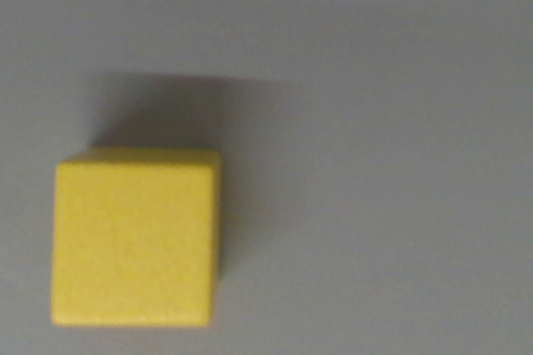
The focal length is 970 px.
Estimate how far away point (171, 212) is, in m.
0.268
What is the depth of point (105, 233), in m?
0.268
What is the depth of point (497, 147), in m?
0.315
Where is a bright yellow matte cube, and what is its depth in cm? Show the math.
Pixel: (134, 244)
Opposite edges: (54, 235), (216, 239)
Span in pixels = sqrt((216 - 54)**2 + (239 - 235)**2) = 162 px
Real span ~ 4.5 cm
Distance from the camera = focal length * real span / span in pixels = 970 * 4.5 / 162 = 26.9 cm
